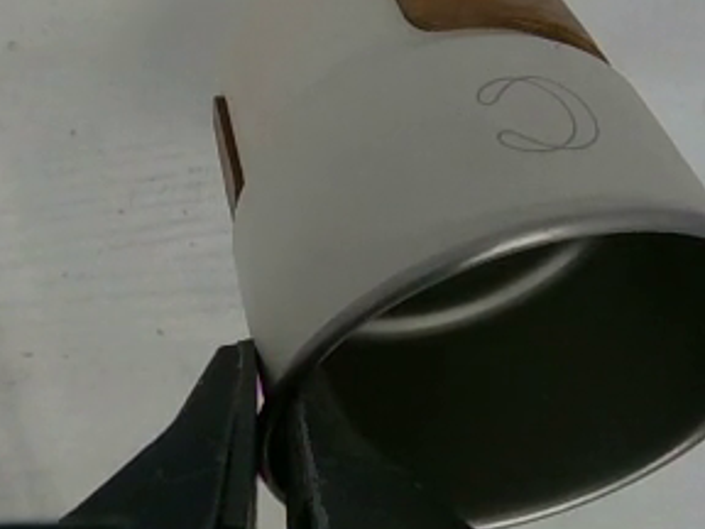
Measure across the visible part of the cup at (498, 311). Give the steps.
Actual span ≈ 9.8 cm
Edges: (248, 12), (636, 476)
Apparent span = √((636 − 248)² + (476 − 12)²) = 605 px
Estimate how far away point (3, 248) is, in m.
0.258
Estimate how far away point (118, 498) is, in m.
0.082
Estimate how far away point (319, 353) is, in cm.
11.6
